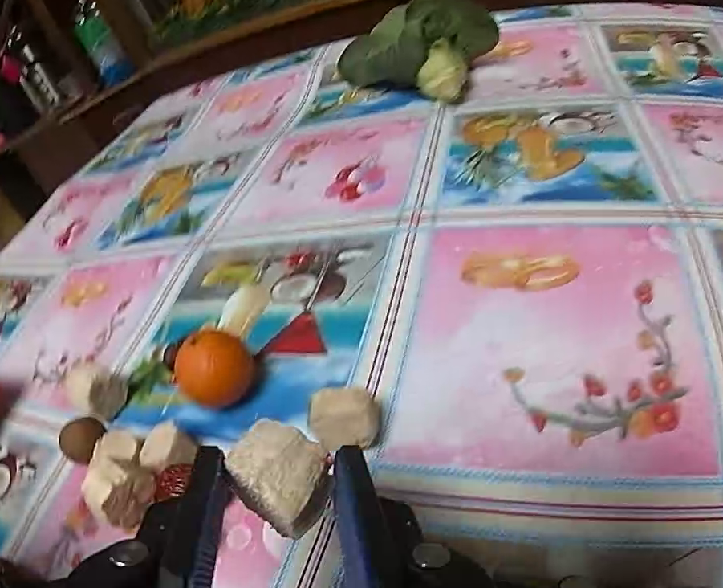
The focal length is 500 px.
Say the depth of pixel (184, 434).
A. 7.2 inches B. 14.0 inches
A. 7.2 inches
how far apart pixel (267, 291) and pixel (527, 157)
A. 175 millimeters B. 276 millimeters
A. 175 millimeters
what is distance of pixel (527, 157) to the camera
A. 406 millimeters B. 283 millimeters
B. 283 millimeters
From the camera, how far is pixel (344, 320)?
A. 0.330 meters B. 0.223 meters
B. 0.223 meters
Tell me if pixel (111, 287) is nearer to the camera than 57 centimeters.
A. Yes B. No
A. Yes
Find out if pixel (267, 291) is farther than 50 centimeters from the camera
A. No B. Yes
A. No
